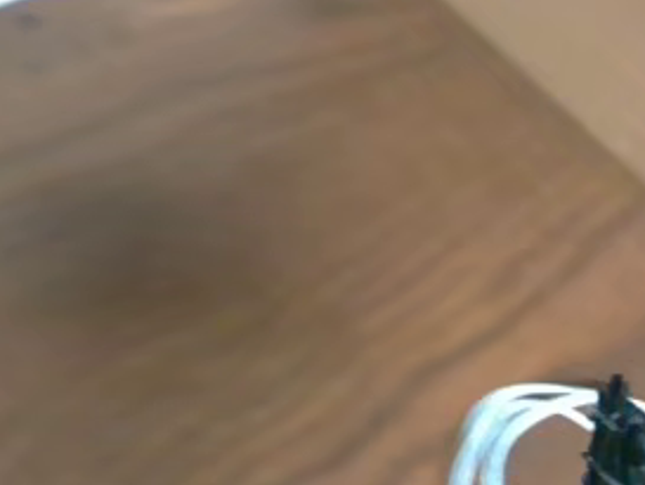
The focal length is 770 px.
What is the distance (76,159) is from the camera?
36.6cm

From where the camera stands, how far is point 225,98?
403 mm

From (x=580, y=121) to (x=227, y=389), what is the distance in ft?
0.81

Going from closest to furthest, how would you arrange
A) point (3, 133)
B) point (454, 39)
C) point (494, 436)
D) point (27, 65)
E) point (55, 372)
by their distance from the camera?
point (55, 372) → point (494, 436) → point (3, 133) → point (27, 65) → point (454, 39)

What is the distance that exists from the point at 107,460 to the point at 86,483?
1.2 cm

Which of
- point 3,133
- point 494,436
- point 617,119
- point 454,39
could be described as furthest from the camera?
point 454,39

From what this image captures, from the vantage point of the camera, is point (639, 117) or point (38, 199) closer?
point (38, 199)

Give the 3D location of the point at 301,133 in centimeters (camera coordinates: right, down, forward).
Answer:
(-1.2, -5.7, 40.0)

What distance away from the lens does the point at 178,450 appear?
30.6 centimetres

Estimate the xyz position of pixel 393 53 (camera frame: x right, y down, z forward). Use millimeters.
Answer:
(39, -107, 441)

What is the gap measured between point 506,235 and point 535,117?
0.270ft

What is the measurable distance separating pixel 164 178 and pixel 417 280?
13.0cm

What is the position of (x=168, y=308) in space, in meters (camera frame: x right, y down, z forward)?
(-0.069, 0.029, 0.336)

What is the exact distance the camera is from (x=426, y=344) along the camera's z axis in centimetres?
35.1

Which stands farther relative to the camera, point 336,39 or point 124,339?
point 336,39

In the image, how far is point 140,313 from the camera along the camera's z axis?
1.088 ft

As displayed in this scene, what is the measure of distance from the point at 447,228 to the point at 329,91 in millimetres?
99

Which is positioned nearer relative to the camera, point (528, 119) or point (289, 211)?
point (289, 211)

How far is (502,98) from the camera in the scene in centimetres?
43.8

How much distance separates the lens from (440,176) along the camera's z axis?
1.316ft

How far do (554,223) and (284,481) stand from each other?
188 mm

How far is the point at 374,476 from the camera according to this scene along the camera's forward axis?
316mm

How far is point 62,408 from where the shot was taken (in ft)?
1.00
